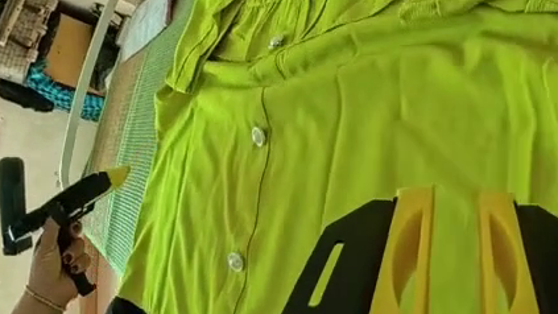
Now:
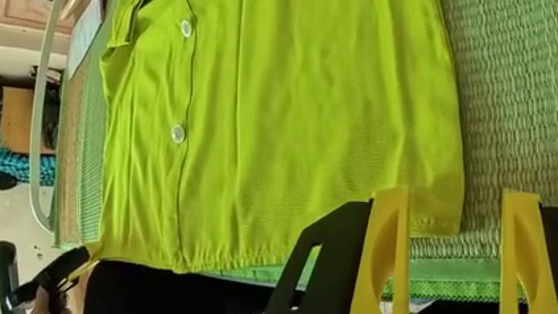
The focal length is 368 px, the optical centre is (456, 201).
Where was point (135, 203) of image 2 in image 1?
[174, 279]
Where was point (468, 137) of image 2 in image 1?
out of view
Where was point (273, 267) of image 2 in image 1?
out of view
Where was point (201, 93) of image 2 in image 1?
[268, 236]
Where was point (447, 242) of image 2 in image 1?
out of view
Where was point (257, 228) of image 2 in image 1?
out of view
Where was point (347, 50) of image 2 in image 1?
out of view
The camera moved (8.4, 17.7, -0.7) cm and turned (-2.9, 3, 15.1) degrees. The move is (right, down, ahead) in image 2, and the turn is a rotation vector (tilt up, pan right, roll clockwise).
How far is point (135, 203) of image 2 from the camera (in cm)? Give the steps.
Same point in image 1: (174, 279)
Lens distortion: too large to triangulate
Estimated depth: about 39.2 cm
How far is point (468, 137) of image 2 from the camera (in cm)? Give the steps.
Same point in image 1: out of view, so can't triangulate
Estimated depth: about 21.3 cm
